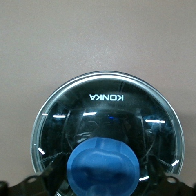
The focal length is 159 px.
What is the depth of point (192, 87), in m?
0.25
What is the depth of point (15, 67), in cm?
25.3
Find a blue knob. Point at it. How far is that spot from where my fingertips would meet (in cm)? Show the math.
Where the fingertips would meet: at (107, 159), depth ~ 16.4 cm
Blue knob: at (103, 163), depth ~ 13.1 cm
Ahead = object depth - fingertip depth = 13.1 - 16.4 = -3.3 cm
Right of the fingertips ~ -0.1 cm
Down from the fingertips ~ -0.9 cm
Straight-line distance = sqrt(ahead**2 + right**2 + down**2) = sqrt((-3.3)**2 + (-0.1)**2 + (-0.9)**2) = 3.4 cm
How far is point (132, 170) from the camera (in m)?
0.13
